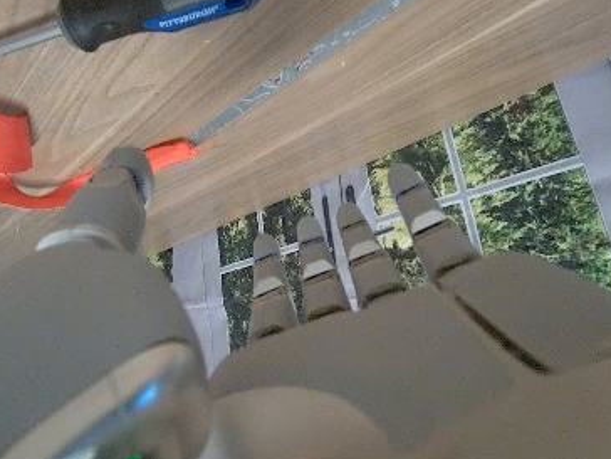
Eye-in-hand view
The surface at (x=410, y=254) is how far from the camera in centimeters? 50.8 centimetres.
Is the surface at (x=202, y=118) out past 60 centimetres from the camera? No.
What depth would a depth sensor at the camera report for the surface at (x=279, y=89) in centimeters? 32.7 centimetres.
Looking at this photo, what's the depth of the surface at (x=301, y=168) in centimeters? 52.3 centimetres.
